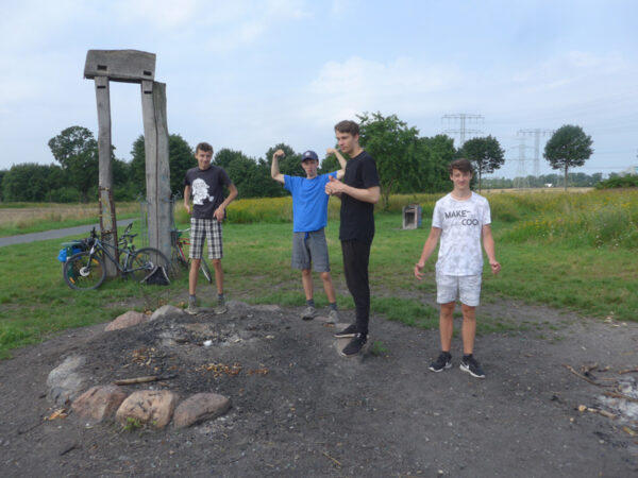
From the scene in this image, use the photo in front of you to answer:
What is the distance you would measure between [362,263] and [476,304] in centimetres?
105

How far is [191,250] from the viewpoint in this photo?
5449 millimetres

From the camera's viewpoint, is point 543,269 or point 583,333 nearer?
point 583,333

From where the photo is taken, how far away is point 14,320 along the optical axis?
19.2 feet

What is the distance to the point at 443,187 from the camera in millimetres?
32531

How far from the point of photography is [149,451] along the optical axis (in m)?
2.80

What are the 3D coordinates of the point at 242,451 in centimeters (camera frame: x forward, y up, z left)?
(280, -136, 49)

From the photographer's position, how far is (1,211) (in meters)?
34.1

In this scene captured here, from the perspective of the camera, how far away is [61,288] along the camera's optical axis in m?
7.72

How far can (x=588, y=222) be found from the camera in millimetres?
12234

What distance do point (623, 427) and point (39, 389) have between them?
4.52 metres

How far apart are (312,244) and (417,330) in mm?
1635

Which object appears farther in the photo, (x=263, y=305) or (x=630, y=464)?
(x=263, y=305)

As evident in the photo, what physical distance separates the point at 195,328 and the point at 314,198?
1879 mm

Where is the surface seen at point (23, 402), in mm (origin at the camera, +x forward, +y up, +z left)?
(3523, -1312, 2372)

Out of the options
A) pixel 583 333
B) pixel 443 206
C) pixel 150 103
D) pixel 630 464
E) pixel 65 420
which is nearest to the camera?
pixel 630 464

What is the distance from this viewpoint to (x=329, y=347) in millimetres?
4227

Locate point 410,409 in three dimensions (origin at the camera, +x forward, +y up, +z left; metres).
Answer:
(3.32, -1.29, -0.70)

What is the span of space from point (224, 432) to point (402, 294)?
458 centimetres

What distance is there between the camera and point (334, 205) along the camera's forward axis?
2433cm

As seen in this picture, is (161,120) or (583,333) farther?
(161,120)

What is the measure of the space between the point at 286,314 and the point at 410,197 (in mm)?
27860

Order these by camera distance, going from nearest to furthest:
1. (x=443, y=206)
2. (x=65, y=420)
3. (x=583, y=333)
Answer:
1. (x=65, y=420)
2. (x=443, y=206)
3. (x=583, y=333)
